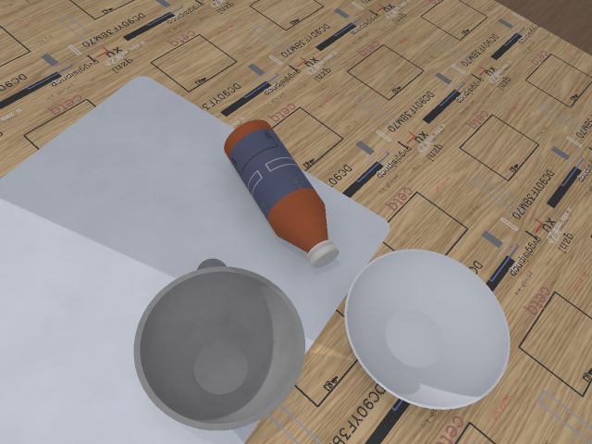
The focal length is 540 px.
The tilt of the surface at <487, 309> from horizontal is 49°.
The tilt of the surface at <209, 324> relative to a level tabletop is 51°.
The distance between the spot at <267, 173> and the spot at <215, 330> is 168 mm.
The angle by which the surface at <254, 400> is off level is 57°.
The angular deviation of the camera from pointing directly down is 33°.
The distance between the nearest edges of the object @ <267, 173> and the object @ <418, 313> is 31 mm.
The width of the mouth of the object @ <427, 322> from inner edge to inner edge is 154 mm.
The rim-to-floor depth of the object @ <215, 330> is 67 mm.
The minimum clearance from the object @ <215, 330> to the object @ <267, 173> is 69 mm.
